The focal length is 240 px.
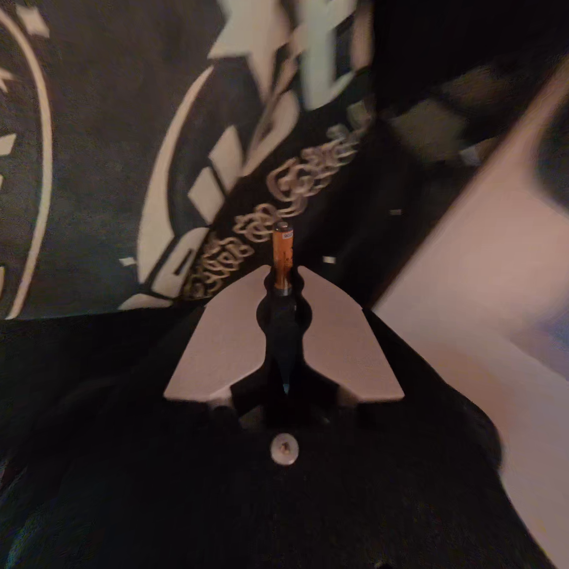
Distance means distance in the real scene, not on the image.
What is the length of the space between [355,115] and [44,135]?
17.8 cm

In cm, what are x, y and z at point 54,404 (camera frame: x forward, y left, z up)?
(16.0, 15.4, -8.0)

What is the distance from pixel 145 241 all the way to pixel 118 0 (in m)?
0.096

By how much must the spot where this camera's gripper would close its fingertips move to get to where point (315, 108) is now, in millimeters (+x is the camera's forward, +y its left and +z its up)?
(18, -21, 111)

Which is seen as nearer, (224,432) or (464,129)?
(224,432)

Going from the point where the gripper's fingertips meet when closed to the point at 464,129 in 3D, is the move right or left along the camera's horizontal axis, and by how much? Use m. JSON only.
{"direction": "right", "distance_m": 0.149}

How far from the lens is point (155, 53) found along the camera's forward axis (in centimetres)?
9.8

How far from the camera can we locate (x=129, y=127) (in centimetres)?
10.5

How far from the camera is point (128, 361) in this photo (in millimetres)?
189

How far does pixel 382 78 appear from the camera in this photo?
18.4 cm

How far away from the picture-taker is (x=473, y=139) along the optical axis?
193 mm

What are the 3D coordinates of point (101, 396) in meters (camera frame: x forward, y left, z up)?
(0.179, 0.137, -0.084)

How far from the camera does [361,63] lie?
0.146 metres

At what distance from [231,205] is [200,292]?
76mm

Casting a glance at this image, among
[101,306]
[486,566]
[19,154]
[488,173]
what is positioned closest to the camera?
[486,566]

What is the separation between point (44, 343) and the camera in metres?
0.151

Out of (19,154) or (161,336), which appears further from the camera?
(161,336)

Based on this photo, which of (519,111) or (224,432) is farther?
(519,111)

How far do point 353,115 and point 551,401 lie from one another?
268mm

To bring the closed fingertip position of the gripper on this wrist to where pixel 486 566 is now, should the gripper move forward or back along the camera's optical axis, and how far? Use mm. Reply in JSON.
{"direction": "back", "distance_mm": 108}

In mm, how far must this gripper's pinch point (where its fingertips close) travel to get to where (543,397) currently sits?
230

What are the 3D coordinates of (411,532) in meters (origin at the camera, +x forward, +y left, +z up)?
(0.040, -0.021, -0.041)

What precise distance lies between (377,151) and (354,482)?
22.7 centimetres

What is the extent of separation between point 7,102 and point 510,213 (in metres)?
0.285

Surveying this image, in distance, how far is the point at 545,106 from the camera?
0.170m

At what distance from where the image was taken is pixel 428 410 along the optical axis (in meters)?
0.061

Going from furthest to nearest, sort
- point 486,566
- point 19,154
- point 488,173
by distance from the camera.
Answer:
point 488,173 → point 19,154 → point 486,566
